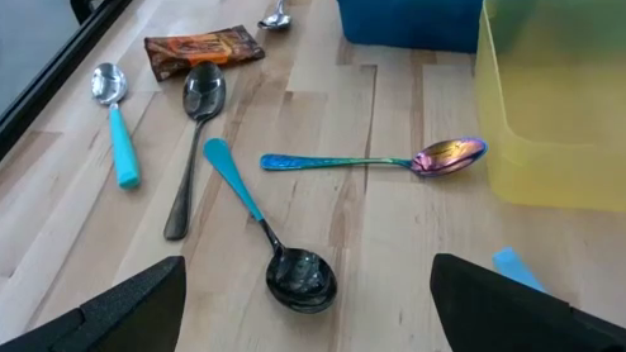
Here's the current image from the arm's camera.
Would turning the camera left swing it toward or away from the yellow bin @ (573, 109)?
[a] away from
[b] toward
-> [a]
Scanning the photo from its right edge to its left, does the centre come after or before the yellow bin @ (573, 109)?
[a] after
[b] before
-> [a]
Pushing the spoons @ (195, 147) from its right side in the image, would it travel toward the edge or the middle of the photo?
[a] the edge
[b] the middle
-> [a]
